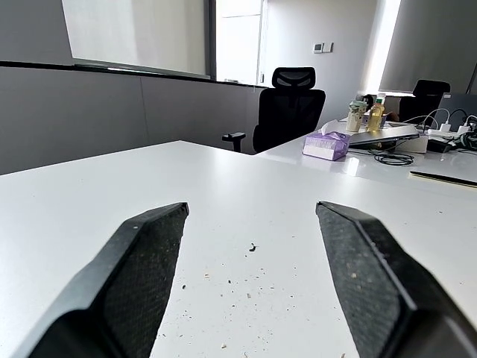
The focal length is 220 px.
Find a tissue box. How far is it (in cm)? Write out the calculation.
Location: (330, 145)
Endpoints: (305, 140), (347, 149)
Span in the image = √((347 - 305)² + (149 - 140)²) = 43 px
True span ≈ 12.8 cm
Depth = focal length · true span / span in the image = 220 · 12.8 / 43 = 65.5 cm
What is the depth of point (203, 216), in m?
0.31
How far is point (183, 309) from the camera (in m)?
0.18
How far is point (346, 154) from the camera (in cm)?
69.6
